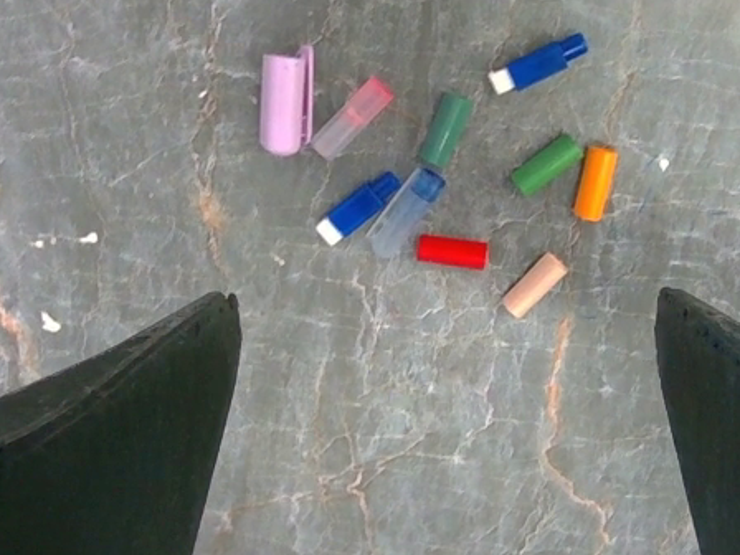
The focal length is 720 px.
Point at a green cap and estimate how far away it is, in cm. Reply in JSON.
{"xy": [557, 157], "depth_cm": 29.8}
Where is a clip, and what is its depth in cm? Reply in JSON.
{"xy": [289, 73], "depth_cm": 28.1}
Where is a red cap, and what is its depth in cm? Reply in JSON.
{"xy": [450, 251], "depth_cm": 31.1}
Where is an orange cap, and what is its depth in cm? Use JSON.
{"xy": [600, 157], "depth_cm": 29.9}
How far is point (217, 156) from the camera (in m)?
0.31
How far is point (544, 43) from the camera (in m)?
0.30
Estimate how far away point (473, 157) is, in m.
0.31
